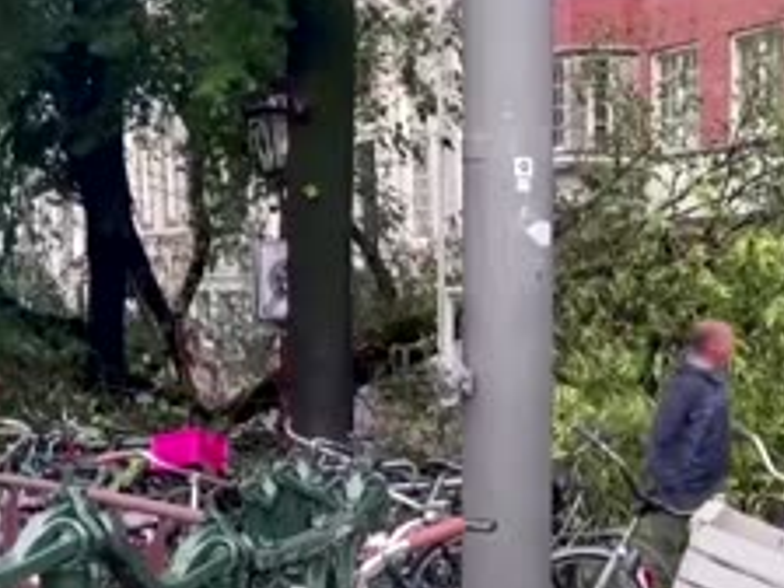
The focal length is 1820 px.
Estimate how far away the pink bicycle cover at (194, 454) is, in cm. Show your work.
Edges: (148, 444), (231, 453)
Physical span ≈ 41.0 cm
Apparent span = sqrt((231 - 148)^2 + (453 - 444)^2) = 83 px
Depth = focal length * physical span / apparent span = 1820 * 41.0 / 83 = 899.0 cm
